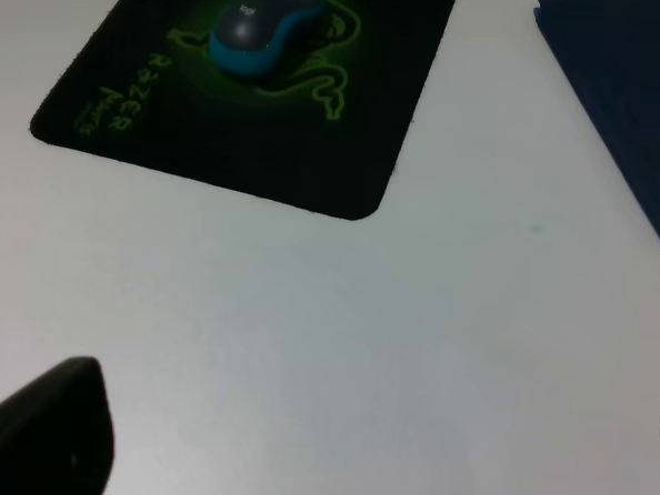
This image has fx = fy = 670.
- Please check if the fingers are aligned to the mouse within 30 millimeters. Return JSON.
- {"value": false}
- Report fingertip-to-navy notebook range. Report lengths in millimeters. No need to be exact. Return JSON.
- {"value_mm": 414}
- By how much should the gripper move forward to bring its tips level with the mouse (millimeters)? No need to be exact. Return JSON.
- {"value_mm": 371}
